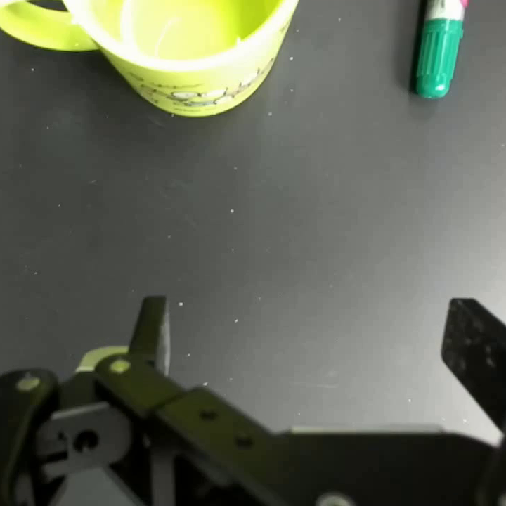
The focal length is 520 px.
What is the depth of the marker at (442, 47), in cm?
23.3
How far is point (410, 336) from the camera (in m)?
0.273
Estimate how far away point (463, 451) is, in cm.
9.1
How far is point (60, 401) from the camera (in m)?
0.109
